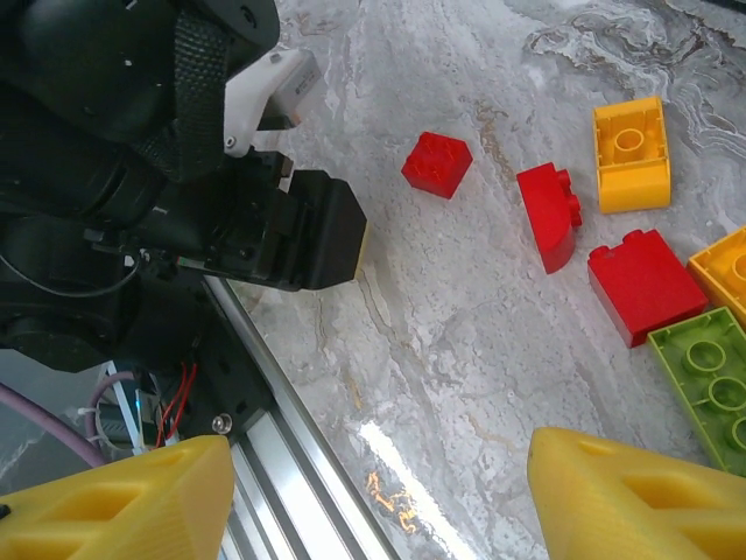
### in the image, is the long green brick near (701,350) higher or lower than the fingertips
Higher.

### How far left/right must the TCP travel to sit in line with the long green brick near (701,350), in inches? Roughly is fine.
Right: 5 in.

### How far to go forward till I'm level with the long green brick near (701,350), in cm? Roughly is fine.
9 cm.

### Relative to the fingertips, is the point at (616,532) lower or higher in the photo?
Lower.

